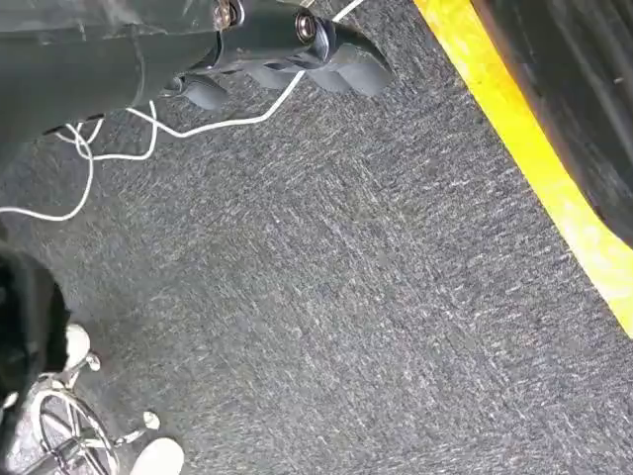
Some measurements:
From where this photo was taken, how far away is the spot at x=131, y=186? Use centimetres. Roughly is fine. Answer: Roughly 82 centimetres.
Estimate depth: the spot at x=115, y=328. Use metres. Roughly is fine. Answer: 0.95 metres from the camera.
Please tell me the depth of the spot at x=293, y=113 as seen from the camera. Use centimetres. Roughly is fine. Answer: Looks like 65 centimetres.
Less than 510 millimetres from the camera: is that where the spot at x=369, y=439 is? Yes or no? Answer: no
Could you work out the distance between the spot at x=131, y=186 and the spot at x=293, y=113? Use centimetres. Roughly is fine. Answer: About 38 centimetres.
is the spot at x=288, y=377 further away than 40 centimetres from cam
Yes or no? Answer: yes
